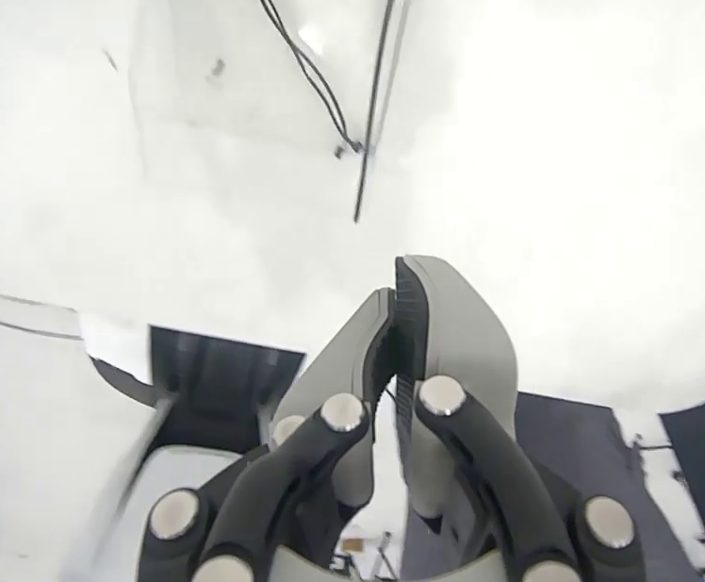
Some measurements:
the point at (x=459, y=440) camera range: 8 centimetres
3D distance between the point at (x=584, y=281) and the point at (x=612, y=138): 11 centimetres
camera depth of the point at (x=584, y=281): 28 centimetres
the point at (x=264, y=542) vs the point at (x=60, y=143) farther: the point at (x=60, y=143)
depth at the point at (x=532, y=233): 25 centimetres
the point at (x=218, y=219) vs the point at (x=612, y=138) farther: the point at (x=218, y=219)
